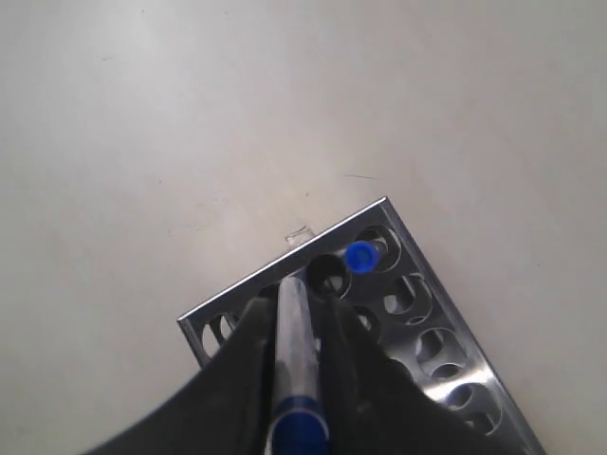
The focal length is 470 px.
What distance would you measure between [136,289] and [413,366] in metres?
0.180

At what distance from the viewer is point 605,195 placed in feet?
0.952

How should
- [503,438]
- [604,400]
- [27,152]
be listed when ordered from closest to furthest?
[503,438] → [604,400] → [27,152]

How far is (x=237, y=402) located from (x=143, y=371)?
0.244m

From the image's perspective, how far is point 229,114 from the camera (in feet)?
1.014

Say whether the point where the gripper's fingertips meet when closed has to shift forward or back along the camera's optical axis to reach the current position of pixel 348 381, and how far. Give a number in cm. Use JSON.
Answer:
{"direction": "back", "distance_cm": 4.1}

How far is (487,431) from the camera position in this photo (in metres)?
0.196

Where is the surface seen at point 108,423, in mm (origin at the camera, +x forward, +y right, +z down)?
(285, -117, 130)

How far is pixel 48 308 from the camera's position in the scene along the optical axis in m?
0.297

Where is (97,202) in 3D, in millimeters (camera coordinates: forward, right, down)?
(305, -133, -3)

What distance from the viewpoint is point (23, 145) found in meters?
0.314

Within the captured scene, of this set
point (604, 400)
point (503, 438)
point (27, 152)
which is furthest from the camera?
point (27, 152)

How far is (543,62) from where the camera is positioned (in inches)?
11.96

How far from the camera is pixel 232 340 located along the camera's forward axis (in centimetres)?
9.2

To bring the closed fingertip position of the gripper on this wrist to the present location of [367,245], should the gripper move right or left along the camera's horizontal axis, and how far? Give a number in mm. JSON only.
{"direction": "right", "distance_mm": 29}

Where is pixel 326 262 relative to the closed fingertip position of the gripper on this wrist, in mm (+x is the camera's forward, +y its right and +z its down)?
(90, 12, -7)

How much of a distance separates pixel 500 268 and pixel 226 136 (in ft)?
0.629

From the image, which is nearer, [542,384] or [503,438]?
[503,438]

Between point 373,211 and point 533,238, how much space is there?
137 millimetres

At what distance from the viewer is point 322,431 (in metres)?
0.081

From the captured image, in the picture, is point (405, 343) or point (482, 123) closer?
point (405, 343)

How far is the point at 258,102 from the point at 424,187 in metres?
0.121

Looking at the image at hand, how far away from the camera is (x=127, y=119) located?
1.024 ft

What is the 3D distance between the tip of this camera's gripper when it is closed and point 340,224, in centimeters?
9.4

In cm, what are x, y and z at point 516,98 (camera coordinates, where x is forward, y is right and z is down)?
(30.1, 13.7, -7.0)

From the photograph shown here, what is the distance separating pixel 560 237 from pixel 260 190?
187 mm
